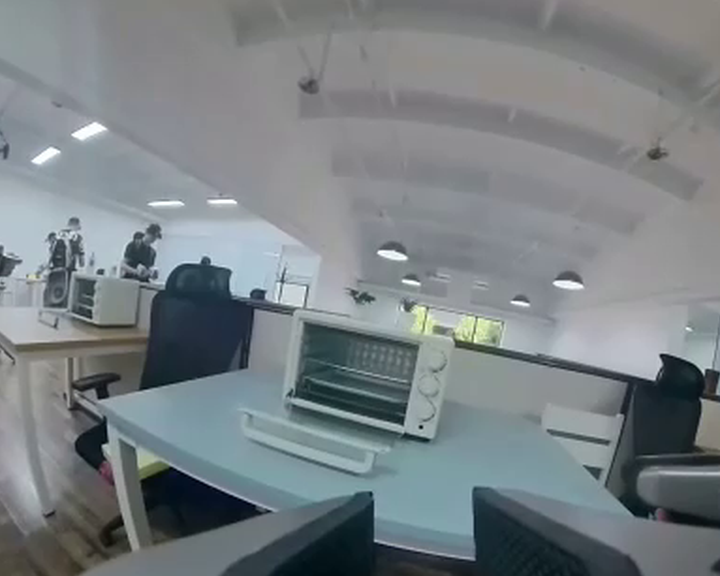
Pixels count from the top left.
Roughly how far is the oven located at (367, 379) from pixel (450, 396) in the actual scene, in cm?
~40.6 centimeters
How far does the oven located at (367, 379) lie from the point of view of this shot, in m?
~0.923 meters
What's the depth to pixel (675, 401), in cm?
~66.3 centimeters
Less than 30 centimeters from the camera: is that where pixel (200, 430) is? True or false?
false
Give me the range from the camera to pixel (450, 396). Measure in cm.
~107.5 centimeters
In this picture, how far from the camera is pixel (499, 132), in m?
~3.182 meters
